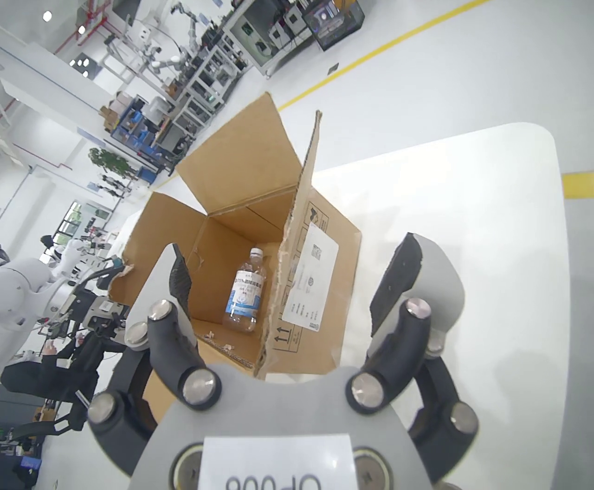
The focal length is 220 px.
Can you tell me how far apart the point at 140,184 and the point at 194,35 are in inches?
127.27

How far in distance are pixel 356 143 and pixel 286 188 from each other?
52.55 inches

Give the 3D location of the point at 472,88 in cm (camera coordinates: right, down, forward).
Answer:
(94.7, -75.6, 106.1)

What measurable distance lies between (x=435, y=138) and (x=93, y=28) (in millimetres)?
7172

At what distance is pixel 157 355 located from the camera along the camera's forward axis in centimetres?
6.7

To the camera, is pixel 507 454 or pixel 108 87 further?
pixel 108 87

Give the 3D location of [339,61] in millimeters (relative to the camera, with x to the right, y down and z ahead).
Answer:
(504, -1746, 2159)

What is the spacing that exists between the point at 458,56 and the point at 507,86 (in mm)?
447

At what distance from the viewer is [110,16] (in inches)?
168.81

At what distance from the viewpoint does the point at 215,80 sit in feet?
13.125

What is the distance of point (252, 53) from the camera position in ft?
9.850

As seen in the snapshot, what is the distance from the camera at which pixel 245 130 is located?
31.5 cm

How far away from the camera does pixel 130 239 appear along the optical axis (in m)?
0.422

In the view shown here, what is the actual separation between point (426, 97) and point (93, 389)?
3.104 metres

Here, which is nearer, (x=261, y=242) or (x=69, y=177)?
(x=261, y=242)

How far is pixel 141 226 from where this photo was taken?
436 millimetres

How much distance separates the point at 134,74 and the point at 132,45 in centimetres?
55.7

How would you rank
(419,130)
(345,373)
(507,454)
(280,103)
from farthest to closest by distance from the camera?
(280,103), (419,130), (507,454), (345,373)

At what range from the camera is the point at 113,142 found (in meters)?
4.261

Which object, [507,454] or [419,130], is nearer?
[507,454]

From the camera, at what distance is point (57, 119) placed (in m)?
3.693

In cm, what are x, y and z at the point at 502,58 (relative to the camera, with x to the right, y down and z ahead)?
(109.7, -90.8, 100.6)

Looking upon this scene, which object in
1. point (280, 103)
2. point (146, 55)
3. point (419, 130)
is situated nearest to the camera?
point (419, 130)
